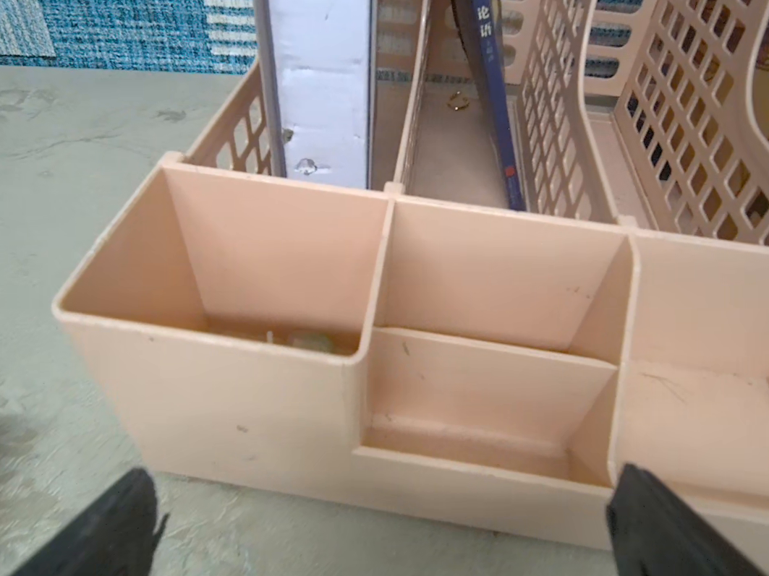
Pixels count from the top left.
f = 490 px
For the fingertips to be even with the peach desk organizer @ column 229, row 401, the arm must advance 45 millimetres.
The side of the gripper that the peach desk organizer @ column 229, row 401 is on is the left.
